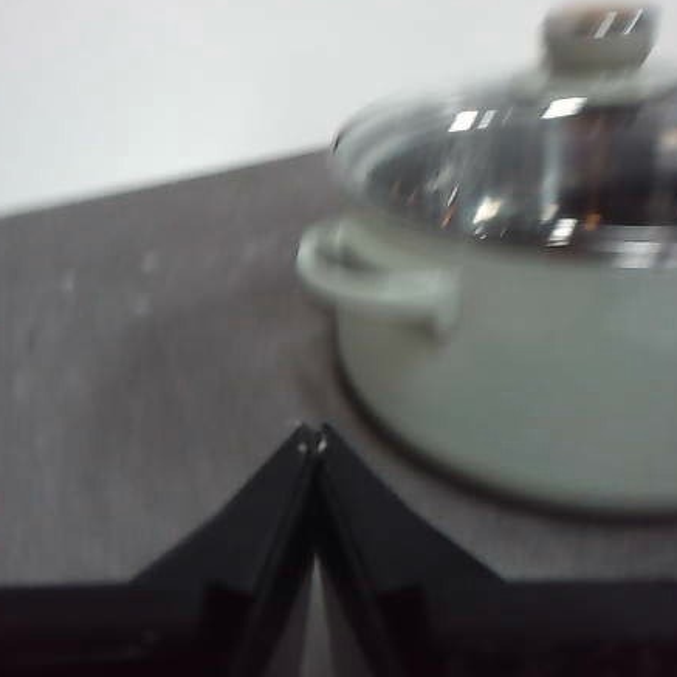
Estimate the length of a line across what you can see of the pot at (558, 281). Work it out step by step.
Physical span ≈ 20.1 cm
Edge pixels: (547, 17), (547, 502)
Apparent span = 502 - 17 = 485 px
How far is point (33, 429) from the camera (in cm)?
39.9
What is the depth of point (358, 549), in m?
0.086
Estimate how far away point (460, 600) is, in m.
0.056
